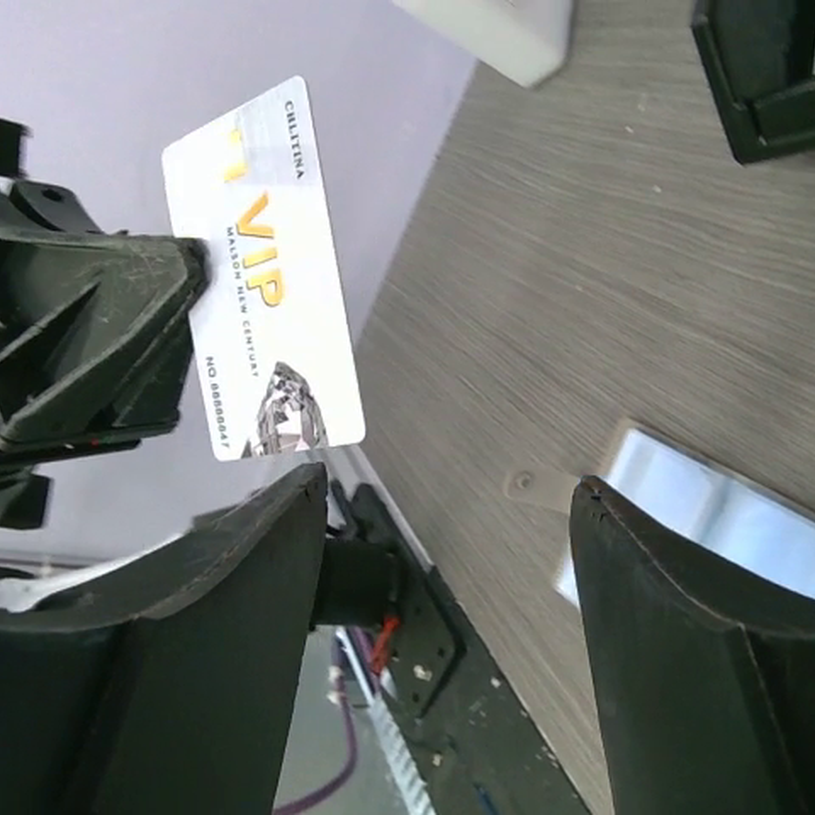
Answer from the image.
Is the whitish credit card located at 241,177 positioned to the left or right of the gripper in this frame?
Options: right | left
left

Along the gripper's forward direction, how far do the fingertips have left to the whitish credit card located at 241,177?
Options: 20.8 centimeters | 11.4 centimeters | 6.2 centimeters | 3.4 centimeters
6.2 centimeters

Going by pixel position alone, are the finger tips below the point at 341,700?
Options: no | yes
no

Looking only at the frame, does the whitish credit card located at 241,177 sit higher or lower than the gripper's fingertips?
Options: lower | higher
higher

